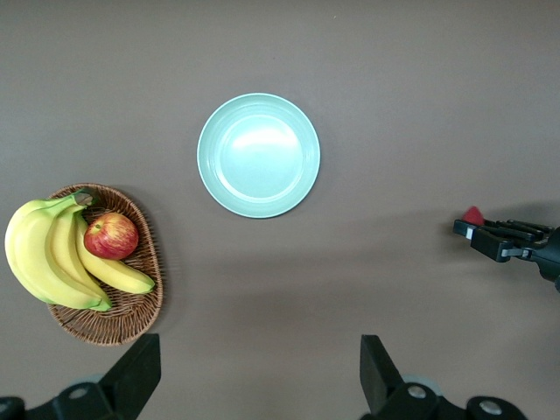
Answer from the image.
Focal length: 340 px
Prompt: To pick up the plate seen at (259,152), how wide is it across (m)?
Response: ~0.197m

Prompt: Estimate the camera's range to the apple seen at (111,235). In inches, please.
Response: ~20.1in

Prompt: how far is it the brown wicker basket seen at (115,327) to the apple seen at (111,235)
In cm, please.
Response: ~18.4cm

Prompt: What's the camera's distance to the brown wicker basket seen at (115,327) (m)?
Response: ~0.587m

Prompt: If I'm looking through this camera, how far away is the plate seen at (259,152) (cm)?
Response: ~56.2cm

